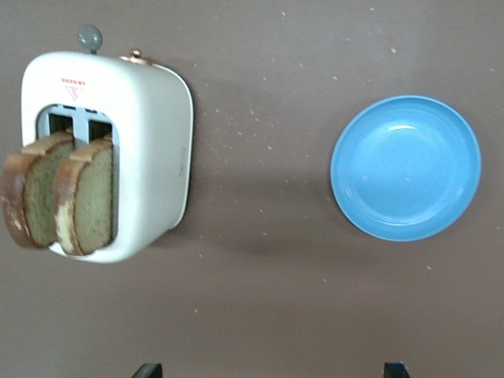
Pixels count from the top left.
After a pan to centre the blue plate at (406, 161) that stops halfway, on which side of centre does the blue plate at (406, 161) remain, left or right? right
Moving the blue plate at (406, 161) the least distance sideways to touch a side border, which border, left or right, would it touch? right
